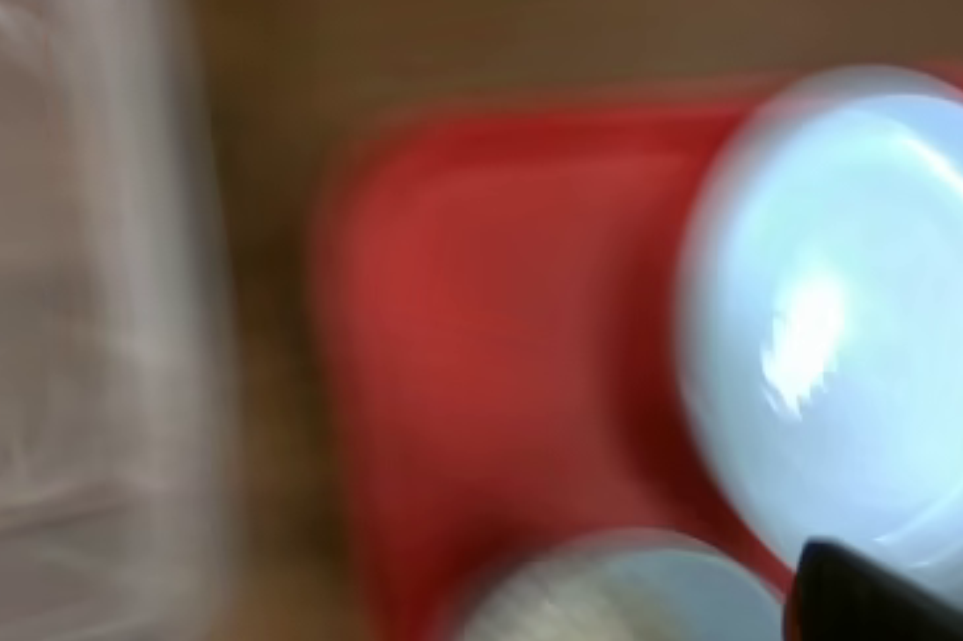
Tell me the gap between the fingertips and the red tray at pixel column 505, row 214.
Close to 196 millimetres.

